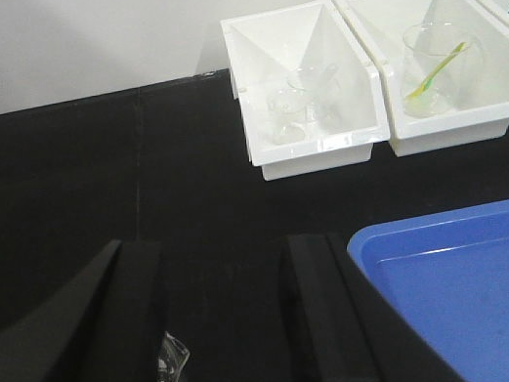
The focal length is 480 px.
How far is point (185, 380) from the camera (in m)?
0.376
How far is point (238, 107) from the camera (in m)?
0.694
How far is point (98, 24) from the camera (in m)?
0.702
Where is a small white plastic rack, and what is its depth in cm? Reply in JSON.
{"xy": [275, 43], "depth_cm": 67.9}
